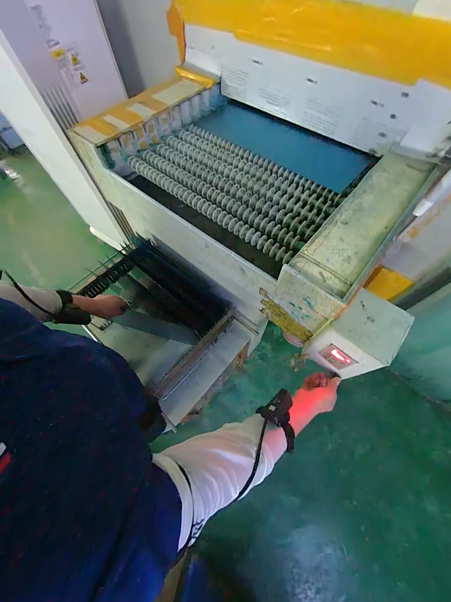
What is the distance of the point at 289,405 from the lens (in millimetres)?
440

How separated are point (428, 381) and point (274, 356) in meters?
0.92

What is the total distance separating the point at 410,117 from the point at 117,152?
87.6 cm

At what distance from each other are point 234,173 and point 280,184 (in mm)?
157

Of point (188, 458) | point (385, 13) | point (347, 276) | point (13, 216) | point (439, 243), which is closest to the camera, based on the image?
point (188, 458)

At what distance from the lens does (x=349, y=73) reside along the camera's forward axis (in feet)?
2.10

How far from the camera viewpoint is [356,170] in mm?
738

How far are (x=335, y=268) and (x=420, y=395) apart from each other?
57.02 inches

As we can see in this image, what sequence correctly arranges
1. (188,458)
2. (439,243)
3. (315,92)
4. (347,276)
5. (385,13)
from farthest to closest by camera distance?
(439,243) > (315,92) > (385,13) > (347,276) > (188,458)

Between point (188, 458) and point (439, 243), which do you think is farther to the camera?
point (439, 243)

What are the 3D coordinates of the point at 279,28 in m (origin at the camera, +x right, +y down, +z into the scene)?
(0.160, -0.809, 0.665)

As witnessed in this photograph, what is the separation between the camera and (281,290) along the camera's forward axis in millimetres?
532

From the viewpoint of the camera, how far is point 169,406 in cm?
84.1

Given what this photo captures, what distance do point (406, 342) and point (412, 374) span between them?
30.7cm

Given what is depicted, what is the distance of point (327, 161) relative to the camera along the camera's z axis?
787mm

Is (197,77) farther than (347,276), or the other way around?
(197,77)

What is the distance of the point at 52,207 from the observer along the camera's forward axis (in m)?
2.08

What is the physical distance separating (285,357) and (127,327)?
0.98 metres

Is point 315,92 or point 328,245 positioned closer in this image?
point 328,245

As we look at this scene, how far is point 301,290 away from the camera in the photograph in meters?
0.48

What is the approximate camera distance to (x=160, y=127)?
806 mm

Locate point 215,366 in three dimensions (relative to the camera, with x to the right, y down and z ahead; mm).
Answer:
(-40, 274, 945)

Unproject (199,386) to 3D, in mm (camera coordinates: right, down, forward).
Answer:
(-105, 341, 899)
